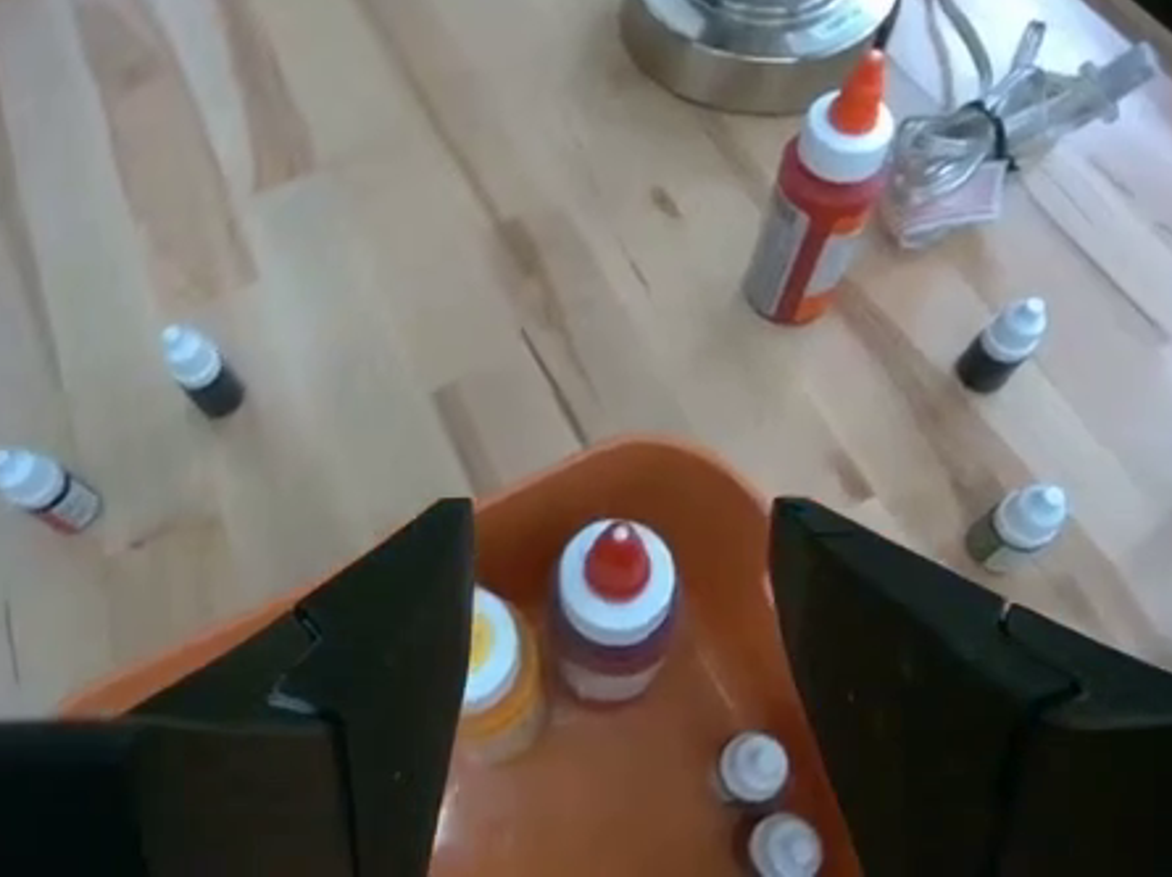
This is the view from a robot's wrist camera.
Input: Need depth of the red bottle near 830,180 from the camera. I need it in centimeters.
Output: 27.5 cm
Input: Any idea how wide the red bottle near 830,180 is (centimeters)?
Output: 3.2 cm
